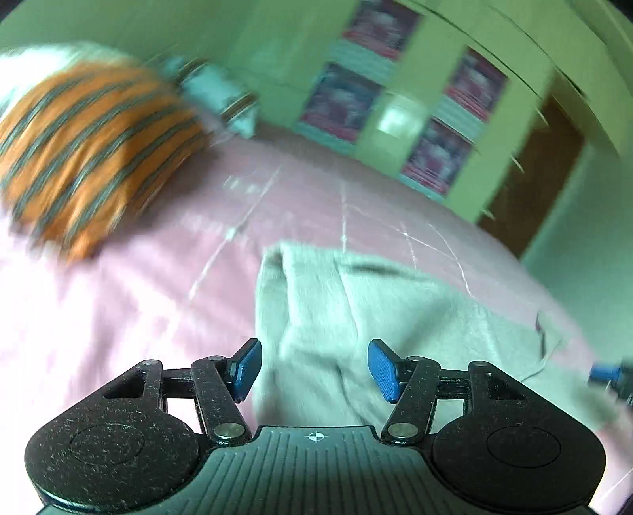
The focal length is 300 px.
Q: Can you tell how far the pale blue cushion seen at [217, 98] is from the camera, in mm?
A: 662
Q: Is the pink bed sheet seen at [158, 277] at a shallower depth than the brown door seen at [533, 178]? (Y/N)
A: Y
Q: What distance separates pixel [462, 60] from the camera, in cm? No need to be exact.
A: 139
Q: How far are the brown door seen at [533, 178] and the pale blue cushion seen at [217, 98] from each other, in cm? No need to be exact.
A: 285
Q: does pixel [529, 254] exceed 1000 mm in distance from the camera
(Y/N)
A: Y
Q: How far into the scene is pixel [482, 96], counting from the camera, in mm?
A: 1511
